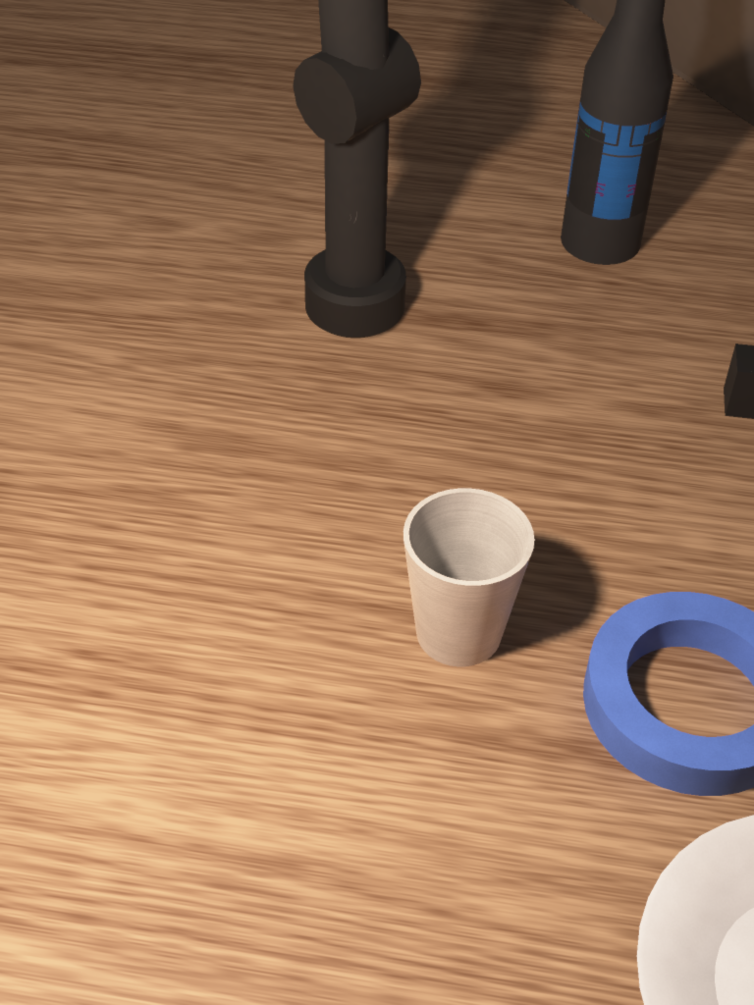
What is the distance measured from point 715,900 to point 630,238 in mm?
515

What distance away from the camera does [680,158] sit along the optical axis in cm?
110.4

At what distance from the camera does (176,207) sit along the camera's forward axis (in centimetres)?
104.3

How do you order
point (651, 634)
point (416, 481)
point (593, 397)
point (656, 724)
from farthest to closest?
point (593, 397), point (416, 481), point (651, 634), point (656, 724)

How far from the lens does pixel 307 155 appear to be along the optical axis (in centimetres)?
109.6

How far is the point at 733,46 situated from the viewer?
108.2cm

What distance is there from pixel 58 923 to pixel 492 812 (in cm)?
21.7

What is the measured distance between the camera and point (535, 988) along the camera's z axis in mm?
624

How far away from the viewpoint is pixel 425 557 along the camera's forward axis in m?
0.744

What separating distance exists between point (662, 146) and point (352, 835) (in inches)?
26.74

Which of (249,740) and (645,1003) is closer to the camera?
(645,1003)

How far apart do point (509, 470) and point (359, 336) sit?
155 mm

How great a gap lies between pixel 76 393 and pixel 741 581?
0.439 m

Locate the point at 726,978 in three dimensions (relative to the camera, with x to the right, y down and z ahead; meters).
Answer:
(0.160, 0.218, 0.625)

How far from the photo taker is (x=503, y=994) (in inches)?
24.48

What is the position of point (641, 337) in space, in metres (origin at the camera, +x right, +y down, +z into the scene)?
(0.184, -0.115, 0.947)

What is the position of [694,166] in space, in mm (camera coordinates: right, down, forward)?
(255, -270, 1096)

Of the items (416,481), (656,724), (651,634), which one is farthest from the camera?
(416,481)

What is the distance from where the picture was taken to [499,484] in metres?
0.846

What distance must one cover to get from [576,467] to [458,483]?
0.076 meters

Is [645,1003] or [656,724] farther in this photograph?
[656,724]

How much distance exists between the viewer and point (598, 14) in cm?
124.6

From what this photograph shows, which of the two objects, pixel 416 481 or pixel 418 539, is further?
pixel 416 481
